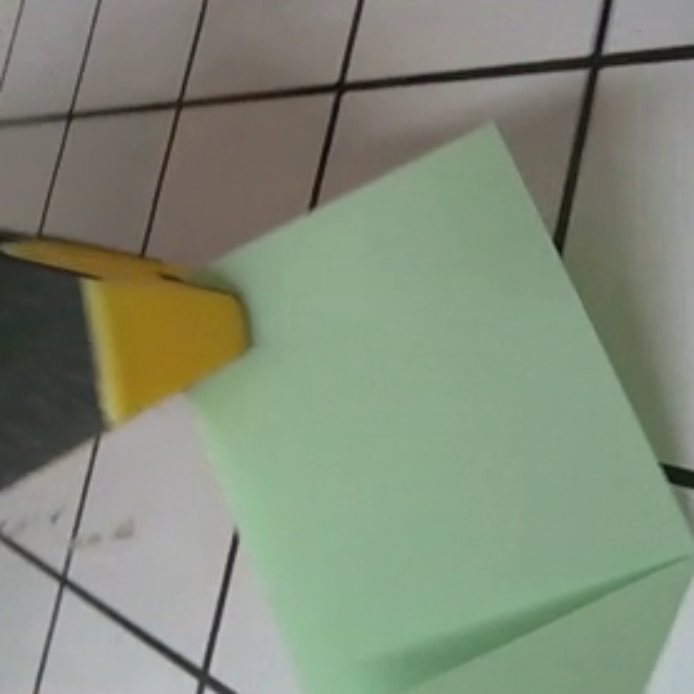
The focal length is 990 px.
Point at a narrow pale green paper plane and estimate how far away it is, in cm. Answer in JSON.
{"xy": [468, 540], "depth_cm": 22.0}
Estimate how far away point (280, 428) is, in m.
0.24
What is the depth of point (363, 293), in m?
0.23
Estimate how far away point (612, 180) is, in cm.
24.6
